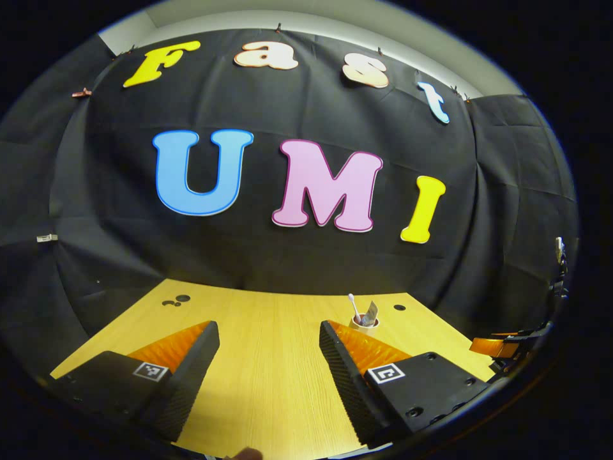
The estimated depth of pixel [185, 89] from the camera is 44.7 centimeters.
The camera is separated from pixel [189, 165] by 53.8 centimeters.
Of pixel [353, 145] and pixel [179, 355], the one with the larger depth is pixel [353, 145].
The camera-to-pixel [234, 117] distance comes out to 52.1 centimeters.
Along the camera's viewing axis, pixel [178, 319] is 45.7 centimeters out.
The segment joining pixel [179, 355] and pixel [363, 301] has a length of 76.3 centimeters.
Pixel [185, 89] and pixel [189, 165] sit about 33.7 centimeters from each other.
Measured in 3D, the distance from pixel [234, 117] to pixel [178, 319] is 72.5 centimeters.
